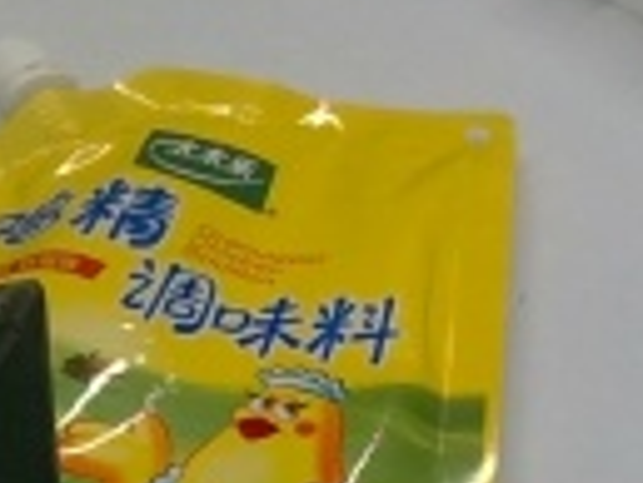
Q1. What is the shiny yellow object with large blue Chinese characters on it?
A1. It is a plastic pouch of seasoning.

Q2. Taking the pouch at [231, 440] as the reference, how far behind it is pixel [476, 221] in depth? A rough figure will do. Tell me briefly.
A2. My estimate is 6 cm.

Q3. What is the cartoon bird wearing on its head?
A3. a white hat

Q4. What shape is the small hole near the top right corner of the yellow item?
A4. The small hole is round.

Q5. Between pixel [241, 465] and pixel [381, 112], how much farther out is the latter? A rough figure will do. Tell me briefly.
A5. It's 10 cm farther away.

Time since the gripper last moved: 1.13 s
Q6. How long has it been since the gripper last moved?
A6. 1.13 s

